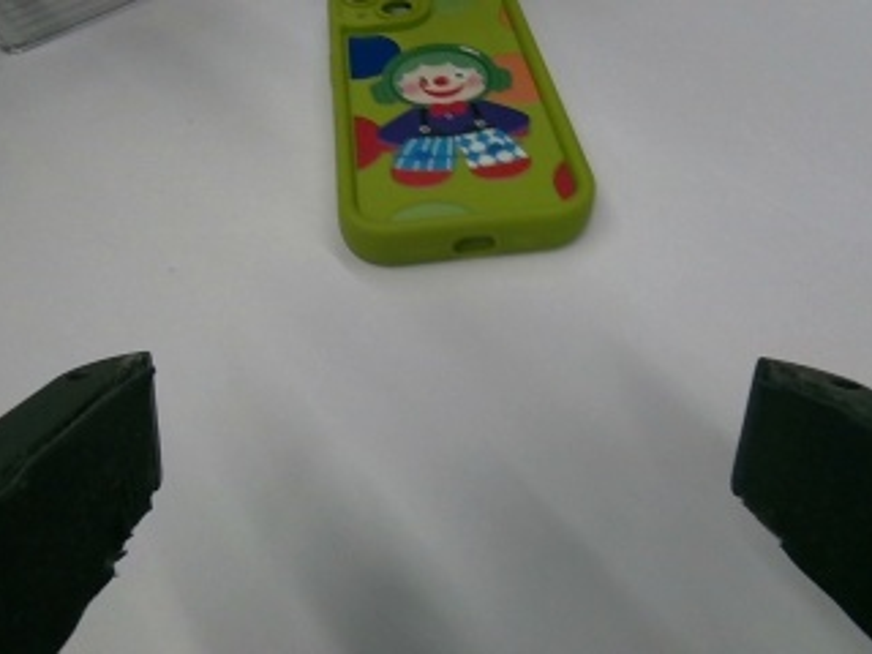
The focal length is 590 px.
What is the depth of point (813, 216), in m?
0.17
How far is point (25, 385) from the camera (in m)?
0.16
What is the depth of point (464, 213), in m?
0.17
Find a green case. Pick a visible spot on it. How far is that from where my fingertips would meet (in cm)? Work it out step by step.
Where the fingertips would meet: at (433, 372), depth ≈ 11.2 cm
Green case: at (461, 164), depth ≈ 18.0 cm
Ahead = object depth - fingertip depth = 18.0 - 11.2 = 6.8 cm
Right of the fingertips ≈ 1.4 cm
Down from the fingertips ≈ -5.8 cm
Total distance = √(ahead² + right² + down²) = √(6.8² + 1.4² + (-5.8)²) = 9.0 cm
